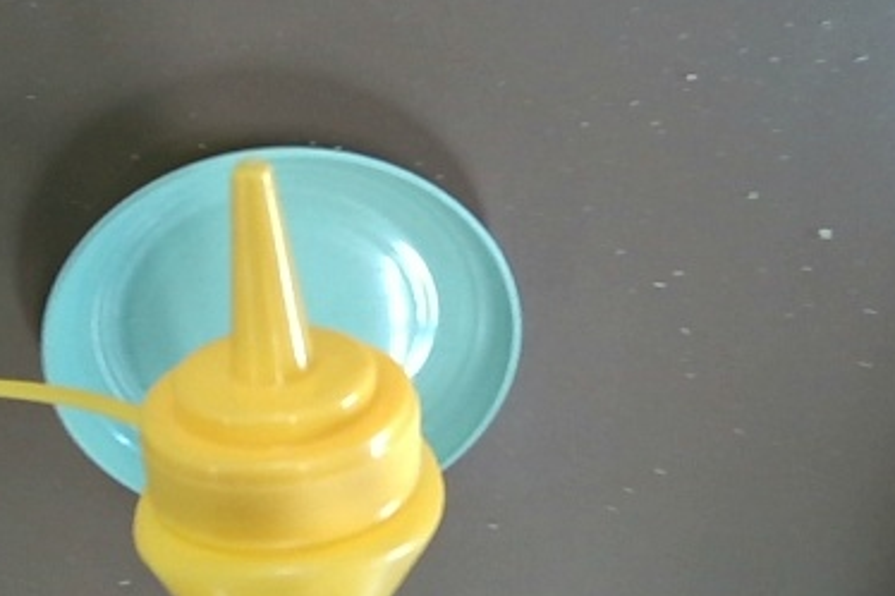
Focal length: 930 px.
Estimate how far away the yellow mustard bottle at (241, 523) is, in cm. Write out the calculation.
Physical size ≈ 3.5 cm
Edges: (147, 491), (400, 579)
Size in pixels = √((400 - 147)² + (579 - 491)²) = 268 px
Depth = focal length · physical size / size in pixels = 930 · 3.5 / 268 = 12.1 cm
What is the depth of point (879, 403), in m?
0.496
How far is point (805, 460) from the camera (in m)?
0.516
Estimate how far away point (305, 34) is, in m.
0.331
